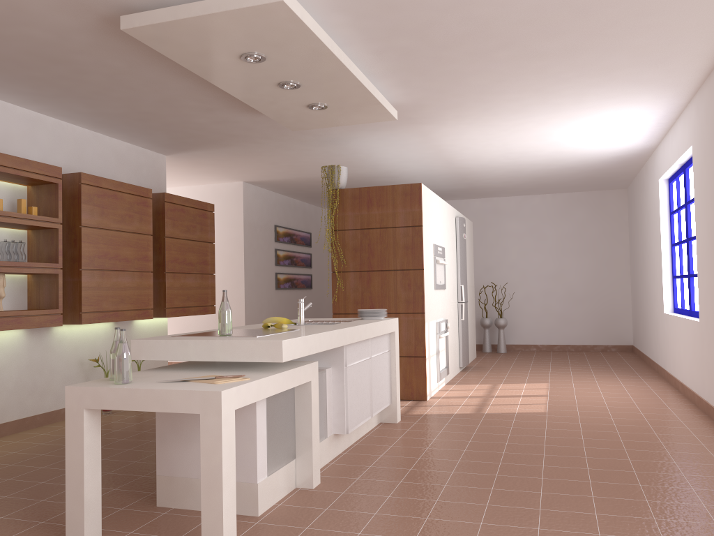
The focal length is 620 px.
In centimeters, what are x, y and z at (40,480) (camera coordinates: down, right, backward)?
(118, -176, -344)

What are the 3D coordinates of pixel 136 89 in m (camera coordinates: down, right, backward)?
(-1.28, -1.59, -4.46)

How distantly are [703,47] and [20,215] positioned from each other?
467 centimetres

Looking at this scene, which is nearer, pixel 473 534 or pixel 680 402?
pixel 473 534

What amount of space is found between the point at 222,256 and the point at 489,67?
5.05 meters

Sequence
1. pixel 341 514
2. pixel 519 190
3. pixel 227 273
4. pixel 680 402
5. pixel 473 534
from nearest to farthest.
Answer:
pixel 473 534 → pixel 341 514 → pixel 680 402 → pixel 227 273 → pixel 519 190

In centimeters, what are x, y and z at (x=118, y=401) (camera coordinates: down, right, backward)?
(54, -96, -250)

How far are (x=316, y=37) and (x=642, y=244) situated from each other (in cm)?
627

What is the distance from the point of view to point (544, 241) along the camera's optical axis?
9884mm

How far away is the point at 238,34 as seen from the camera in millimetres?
3213

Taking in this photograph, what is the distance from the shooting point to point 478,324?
33.3ft

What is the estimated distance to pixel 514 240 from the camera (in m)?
10.0

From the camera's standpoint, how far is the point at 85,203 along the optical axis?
194 inches

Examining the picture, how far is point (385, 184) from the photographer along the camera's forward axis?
8679 millimetres

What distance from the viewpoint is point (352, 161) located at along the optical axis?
23.3ft

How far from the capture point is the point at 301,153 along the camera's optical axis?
6.61 meters

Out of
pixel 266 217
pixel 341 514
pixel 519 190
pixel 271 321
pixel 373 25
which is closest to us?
pixel 341 514

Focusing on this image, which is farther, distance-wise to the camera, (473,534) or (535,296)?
(535,296)

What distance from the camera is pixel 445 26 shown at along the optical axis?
3.50 metres

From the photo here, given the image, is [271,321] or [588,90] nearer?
[271,321]

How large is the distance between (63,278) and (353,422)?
269 centimetres

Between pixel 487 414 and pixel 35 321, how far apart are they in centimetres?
348

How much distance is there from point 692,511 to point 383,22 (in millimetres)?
2874
